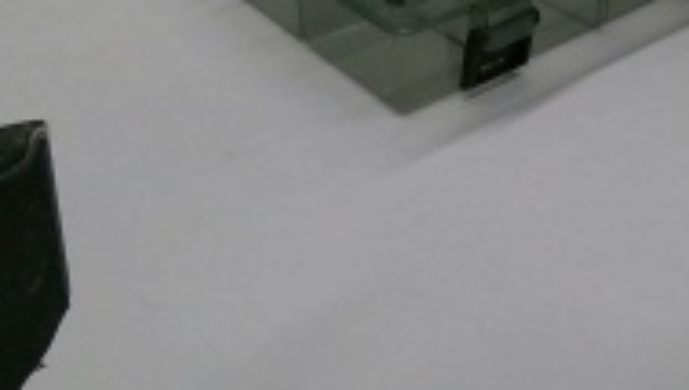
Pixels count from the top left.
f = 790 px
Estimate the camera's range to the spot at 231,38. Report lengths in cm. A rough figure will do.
roughly 31 centimetres
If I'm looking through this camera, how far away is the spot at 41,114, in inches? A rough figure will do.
roughly 11 inches
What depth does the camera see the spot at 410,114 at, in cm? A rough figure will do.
roughly 26 centimetres
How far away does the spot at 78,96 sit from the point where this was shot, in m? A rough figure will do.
roughly 0.29 metres
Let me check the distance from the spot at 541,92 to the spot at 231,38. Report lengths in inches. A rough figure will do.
roughly 5 inches
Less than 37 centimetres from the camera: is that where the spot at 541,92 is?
yes
